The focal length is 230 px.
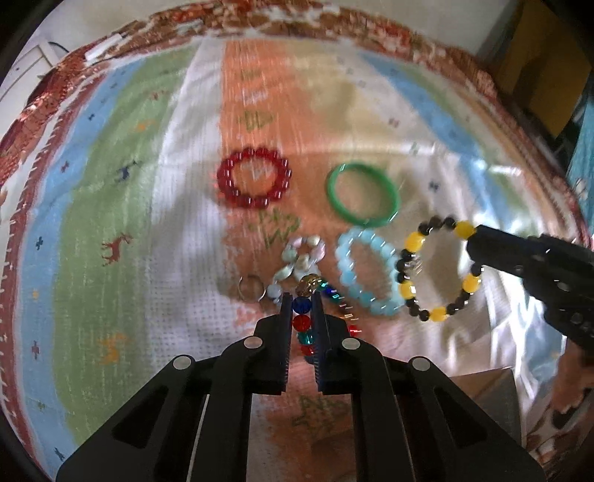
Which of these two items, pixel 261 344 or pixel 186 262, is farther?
pixel 186 262

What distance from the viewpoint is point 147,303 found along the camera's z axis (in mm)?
133

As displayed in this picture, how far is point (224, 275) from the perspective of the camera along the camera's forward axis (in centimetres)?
15.6

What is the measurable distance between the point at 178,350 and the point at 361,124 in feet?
0.997

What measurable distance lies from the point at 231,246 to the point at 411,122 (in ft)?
1.038

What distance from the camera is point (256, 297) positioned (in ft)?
0.504

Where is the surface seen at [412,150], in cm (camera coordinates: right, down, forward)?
(14.3, -12.2, 25.1)

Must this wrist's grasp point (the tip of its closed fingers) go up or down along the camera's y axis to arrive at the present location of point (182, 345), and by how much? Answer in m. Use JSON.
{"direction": "down", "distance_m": 0.032}

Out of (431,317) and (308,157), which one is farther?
(308,157)

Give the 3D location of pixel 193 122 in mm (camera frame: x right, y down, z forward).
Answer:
(-125, -142, 215)

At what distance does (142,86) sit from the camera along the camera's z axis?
0.788ft

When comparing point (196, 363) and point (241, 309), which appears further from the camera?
point (241, 309)

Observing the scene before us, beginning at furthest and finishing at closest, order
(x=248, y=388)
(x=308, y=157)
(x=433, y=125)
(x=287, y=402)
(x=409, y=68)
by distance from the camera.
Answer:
1. (x=409, y=68)
2. (x=433, y=125)
3. (x=308, y=157)
4. (x=287, y=402)
5. (x=248, y=388)

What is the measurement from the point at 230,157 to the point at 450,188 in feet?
0.853

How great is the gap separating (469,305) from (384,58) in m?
0.631

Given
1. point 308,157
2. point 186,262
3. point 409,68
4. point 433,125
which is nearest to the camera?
point 186,262

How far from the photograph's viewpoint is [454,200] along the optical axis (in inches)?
9.13

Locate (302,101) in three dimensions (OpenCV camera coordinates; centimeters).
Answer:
(0.2, -19.1, 26.0)

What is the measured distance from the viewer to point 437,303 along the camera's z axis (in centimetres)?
17.6

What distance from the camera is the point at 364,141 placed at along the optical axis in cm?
24.0

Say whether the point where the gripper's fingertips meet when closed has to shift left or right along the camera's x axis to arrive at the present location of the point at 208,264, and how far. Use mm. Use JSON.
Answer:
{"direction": "left", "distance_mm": 67}

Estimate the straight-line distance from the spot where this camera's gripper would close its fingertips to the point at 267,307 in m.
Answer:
0.033

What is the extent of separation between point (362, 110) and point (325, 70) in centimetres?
13.9

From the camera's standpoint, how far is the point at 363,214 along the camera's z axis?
201 mm

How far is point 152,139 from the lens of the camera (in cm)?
19.5

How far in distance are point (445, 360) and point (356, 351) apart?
0.488 ft

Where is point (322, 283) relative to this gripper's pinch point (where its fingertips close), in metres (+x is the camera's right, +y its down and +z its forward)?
(0.016, -0.007, 0.033)
